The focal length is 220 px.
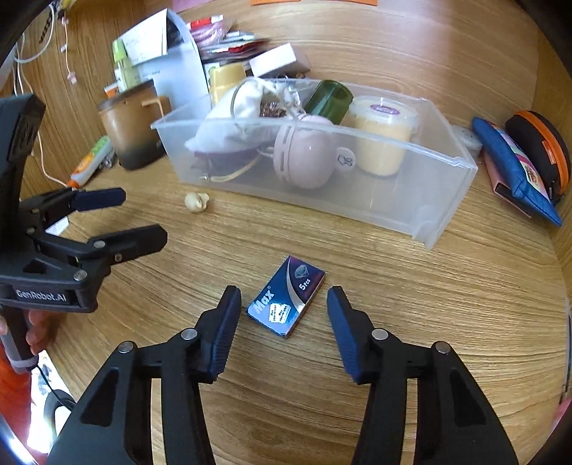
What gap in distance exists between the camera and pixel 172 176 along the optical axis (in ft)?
0.76

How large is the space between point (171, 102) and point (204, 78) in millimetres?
84

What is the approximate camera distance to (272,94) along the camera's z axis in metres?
0.15

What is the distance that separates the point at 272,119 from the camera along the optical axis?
125 mm

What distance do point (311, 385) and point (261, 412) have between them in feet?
0.10

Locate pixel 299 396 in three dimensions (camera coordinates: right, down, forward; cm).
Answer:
(0.8, 8.2, 9.3)

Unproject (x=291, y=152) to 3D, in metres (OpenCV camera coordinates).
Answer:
(0.006, -0.057, 0.139)

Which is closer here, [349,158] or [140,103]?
[349,158]

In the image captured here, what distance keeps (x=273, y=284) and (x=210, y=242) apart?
65 millimetres

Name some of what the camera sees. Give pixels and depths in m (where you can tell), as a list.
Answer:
- green bottle (329, 97): 0.184 m
- small blue box (286, 297): 0.123 m
- orange-trimmed black case (543, 150)
- blue pouch (515, 172)
- yellow tub (383, 136)
- clear plastic bin (429, 211)

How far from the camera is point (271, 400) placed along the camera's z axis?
0.302 ft

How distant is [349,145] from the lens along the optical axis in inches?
4.62

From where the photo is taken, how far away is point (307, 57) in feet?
0.91

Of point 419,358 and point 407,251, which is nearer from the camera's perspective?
point 419,358

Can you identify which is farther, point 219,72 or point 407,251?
point 219,72

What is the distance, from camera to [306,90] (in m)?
0.23

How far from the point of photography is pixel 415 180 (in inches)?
4.51

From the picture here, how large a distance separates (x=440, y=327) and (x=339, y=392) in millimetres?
77
